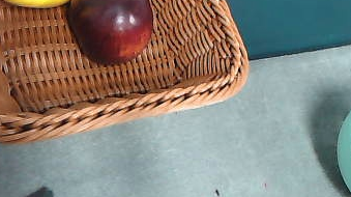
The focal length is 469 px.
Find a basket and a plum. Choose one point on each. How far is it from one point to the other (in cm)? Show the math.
Basket: at (211, 57), depth ≈ 36.3 cm
Plum: at (110, 19), depth ≈ 31.9 cm
Difference in the image plane ≈ 7.3 cm
Depth difference = 36.3 - 31.9 = 4.4 cm
Distance = sqrt(difference in the image plane^2 + depth difference^2) = sqrt(7.3^2 + 4.4^2) = 8.5 cm
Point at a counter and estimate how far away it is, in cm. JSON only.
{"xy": [181, 178], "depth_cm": 35.9}
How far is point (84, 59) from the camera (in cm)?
36.3
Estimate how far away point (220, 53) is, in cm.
35.7
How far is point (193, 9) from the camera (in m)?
0.38
